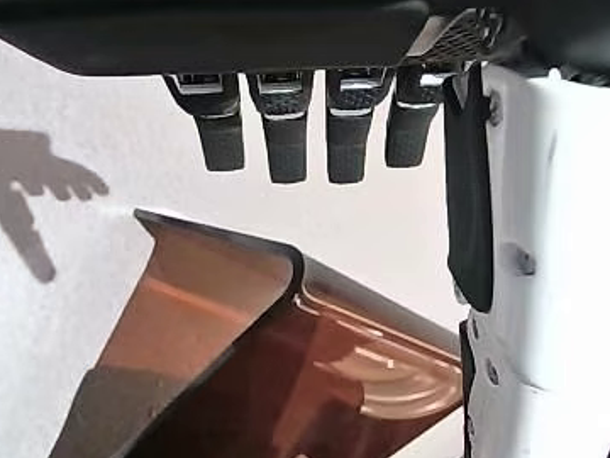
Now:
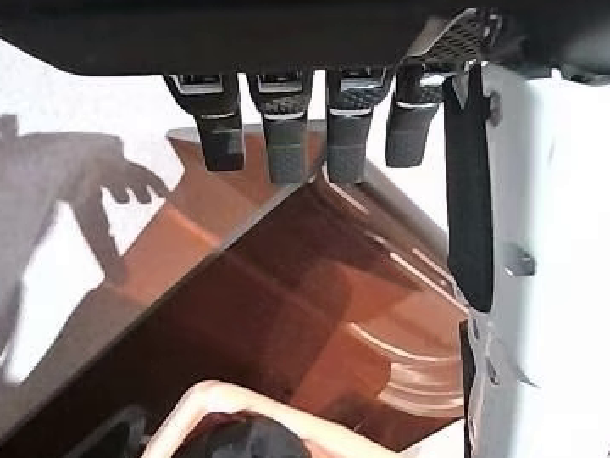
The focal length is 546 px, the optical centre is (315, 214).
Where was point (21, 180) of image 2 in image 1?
[13, 285]
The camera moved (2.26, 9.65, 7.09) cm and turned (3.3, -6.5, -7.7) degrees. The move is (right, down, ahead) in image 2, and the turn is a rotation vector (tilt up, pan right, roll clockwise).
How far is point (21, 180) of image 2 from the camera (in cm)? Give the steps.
Match in image 1: (13, 285)
Lens distortion: small
Corrected for the turn = (13, 285) rotated by (-3.3, 6.5, 7.7) degrees = (79, 277)
Shift in y = 277 - 180 = 97 px
Pixels from centre = 277 - 214 = 63 px
Depth = (focal length * move down - pixels from centre * move ahead) / shift = (546 * 9.65 - 63 * 7.09) / 97 = (5268.9 - 446.67) / 97 = 4822.23 / 97 = 49.7 cm
